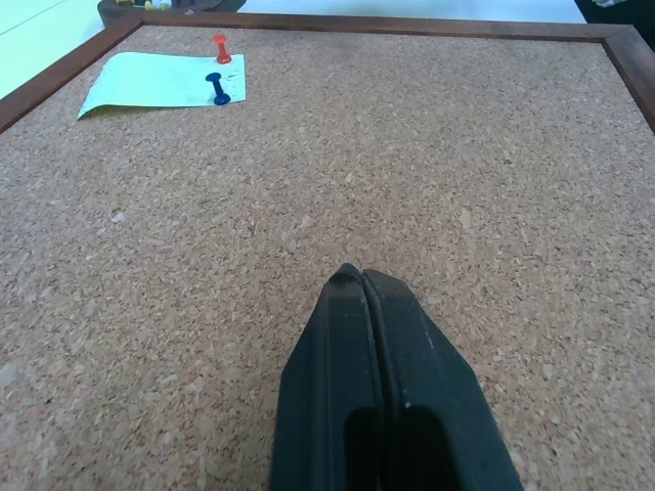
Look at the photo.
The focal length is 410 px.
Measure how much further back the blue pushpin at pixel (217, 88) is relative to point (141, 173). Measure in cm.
It's 3.7 centimetres deeper.
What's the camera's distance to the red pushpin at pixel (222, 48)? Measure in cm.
Its depth is about 20.5 centimetres.
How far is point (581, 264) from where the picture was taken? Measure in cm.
Estimated at 11.1 centimetres.
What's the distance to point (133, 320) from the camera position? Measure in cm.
I'd estimate 10.4 centimetres.
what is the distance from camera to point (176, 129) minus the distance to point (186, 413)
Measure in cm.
Point (176, 129) sits 7.5 centimetres further back.
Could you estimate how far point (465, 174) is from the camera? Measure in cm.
It's about 13.8 centimetres away.
